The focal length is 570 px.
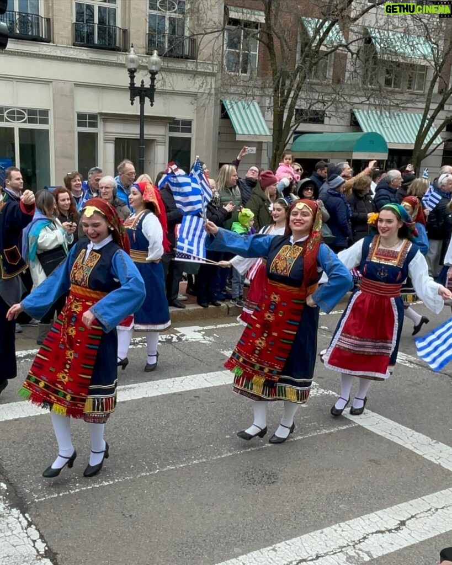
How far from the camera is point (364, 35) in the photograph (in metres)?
17.9

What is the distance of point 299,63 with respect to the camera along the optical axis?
15.9m

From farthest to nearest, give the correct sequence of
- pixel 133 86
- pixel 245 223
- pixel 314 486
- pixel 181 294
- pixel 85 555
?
pixel 133 86 > pixel 181 294 > pixel 245 223 > pixel 314 486 > pixel 85 555

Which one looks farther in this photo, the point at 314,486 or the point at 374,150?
the point at 374,150

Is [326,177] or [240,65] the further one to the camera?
[240,65]

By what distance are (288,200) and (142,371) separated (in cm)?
394

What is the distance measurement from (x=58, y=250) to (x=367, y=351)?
356cm

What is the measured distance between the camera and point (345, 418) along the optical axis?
5039 millimetres

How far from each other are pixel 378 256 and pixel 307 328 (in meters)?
1.04

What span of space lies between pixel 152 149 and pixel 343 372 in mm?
16446

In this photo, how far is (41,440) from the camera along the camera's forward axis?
14.1 feet

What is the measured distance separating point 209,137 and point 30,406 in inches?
678

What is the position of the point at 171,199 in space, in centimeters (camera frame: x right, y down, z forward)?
(-70, -108, 739)

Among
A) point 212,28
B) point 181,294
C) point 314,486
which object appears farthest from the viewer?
point 212,28

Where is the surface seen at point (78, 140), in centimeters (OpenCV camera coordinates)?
(-483, -463, 1856)

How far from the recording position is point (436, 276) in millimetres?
10555

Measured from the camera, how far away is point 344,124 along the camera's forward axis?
23.8 metres

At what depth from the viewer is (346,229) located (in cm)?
894

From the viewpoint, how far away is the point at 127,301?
138 inches

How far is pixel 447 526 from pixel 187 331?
442 centimetres

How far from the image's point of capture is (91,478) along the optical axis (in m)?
3.84

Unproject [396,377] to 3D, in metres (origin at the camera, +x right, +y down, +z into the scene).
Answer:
(1.85, 1.03, 6.17)

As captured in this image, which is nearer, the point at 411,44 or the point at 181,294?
the point at 181,294
